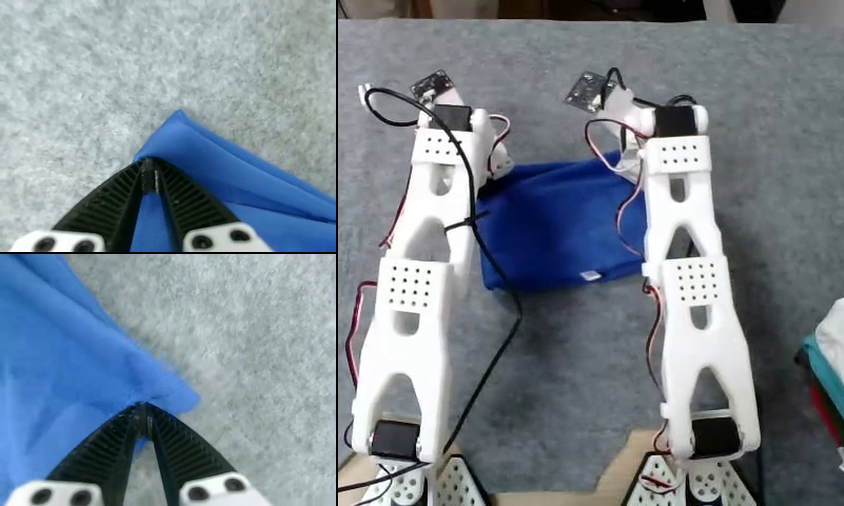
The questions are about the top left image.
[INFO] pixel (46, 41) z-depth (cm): 11.6
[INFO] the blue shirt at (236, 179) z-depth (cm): 14.3
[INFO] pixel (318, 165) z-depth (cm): 15.6
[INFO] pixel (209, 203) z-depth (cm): 9.0
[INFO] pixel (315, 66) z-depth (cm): 13.5
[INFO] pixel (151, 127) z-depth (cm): 13.6
